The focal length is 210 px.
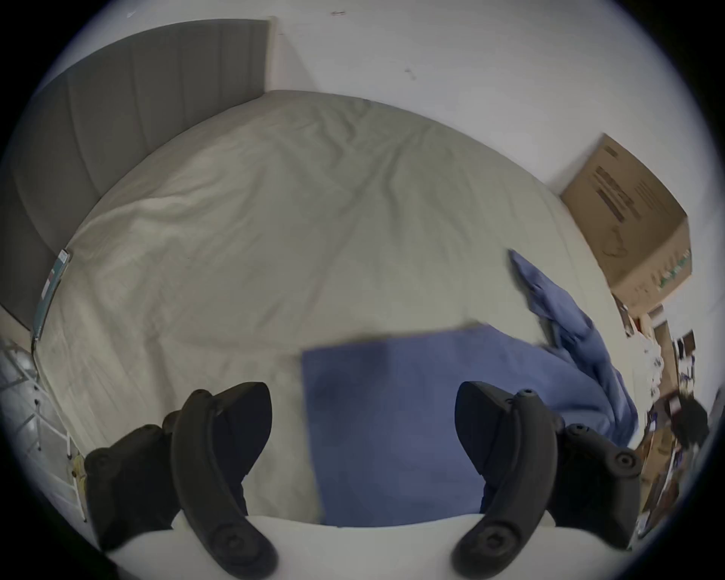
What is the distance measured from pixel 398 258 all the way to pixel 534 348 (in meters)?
0.204

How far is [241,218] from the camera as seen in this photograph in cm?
21.0

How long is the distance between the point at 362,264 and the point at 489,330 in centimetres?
15.3

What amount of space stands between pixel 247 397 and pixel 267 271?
13.4 centimetres

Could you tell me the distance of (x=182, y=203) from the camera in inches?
8.09

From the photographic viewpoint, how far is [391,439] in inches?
5.29

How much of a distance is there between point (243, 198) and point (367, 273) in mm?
185

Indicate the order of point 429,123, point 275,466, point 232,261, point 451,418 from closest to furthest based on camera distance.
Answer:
point 275,466 < point 451,418 < point 232,261 < point 429,123

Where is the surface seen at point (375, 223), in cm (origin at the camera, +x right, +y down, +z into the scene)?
(1.5, -8.0, 24.6)

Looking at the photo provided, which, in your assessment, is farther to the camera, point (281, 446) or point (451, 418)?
point (451, 418)

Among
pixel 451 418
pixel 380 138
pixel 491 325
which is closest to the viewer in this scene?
pixel 451 418

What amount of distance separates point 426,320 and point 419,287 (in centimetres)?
3.6

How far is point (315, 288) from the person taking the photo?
0.187 m

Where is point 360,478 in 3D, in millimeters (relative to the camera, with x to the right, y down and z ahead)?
(-2, 133, 114)

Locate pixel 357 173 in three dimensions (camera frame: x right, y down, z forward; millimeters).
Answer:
(-8, -179, 297)

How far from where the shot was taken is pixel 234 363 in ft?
0.460

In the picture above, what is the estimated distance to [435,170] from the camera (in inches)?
14.53

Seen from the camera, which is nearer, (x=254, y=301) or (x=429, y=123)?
(x=254, y=301)

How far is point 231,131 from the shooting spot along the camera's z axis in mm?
330

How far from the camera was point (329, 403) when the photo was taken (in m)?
0.141

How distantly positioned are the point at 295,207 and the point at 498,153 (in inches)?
36.34

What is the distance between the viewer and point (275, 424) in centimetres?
12.6

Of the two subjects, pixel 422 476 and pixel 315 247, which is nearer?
pixel 422 476
